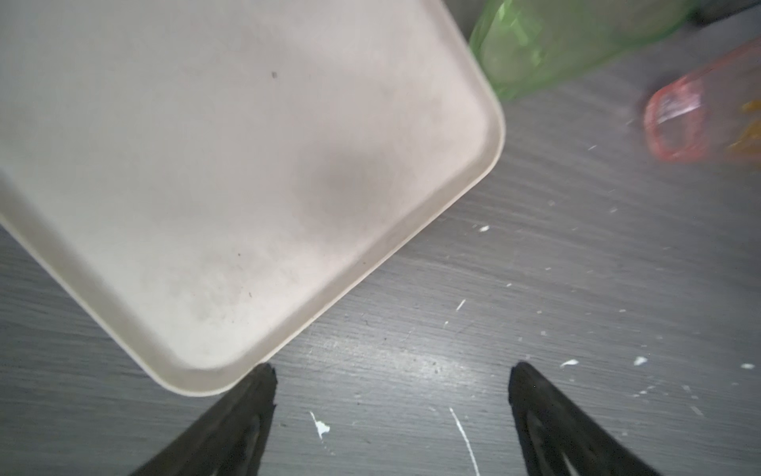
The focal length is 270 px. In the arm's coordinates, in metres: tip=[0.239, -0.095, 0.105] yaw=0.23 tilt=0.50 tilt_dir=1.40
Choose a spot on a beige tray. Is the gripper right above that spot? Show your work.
Beige tray: at (234, 146)
Going straight down, the gripper lands at: (360, 306)
Offset right in the picture: about -0.079 m
Offset up in the picture: about 0.098 m
Picture right, in the arm's axes = (cos(yaw), sin(yaw)) = (cos(0.23), sin(0.23)) = (0.974, 0.228)
Picture up, in the arm's axes = (-sin(yaw), cos(yaw)) = (-0.228, 0.974)
Move = offset right * picture right + offset up * picture up = -0.079 * (0.974, 0.228) + 0.098 * (-0.228, 0.974) = (-0.099, 0.077) m
Goal = tip + move = (0.239, -0.095) + (-0.099, 0.077) = (0.140, -0.018) m
Length of the move = sqrt((-0.099)^2 + 0.077^2) = 0.125 m
Lined up (within 0.02 m)? 0.125 >= 0.02, so no
